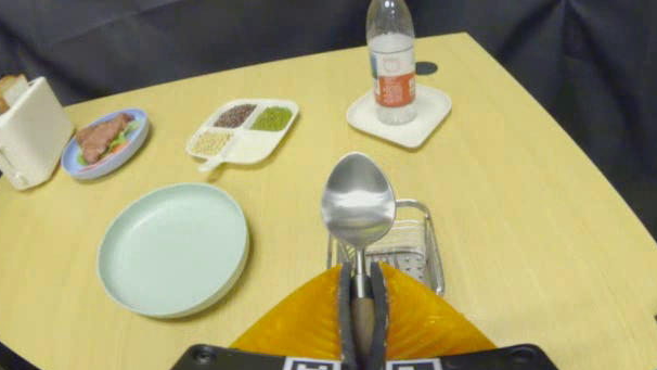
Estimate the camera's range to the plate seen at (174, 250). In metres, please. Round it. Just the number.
0.38
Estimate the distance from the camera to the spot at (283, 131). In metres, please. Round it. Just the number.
0.51
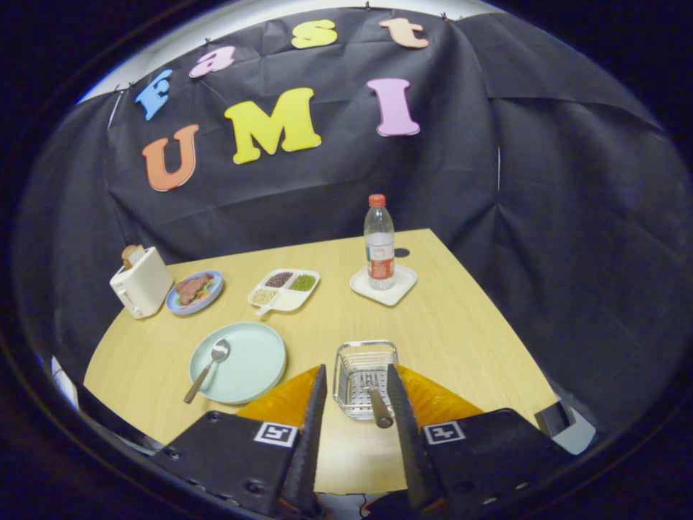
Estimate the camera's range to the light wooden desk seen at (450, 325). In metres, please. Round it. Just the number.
0.38
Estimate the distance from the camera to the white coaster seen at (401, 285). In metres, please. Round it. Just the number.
0.51
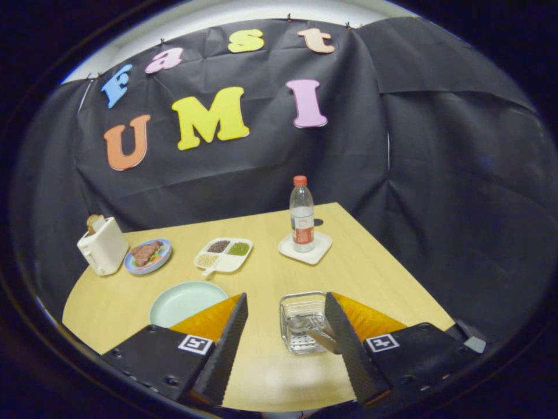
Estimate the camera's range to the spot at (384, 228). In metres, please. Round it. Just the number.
0.99
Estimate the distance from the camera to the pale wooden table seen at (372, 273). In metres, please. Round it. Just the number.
0.37
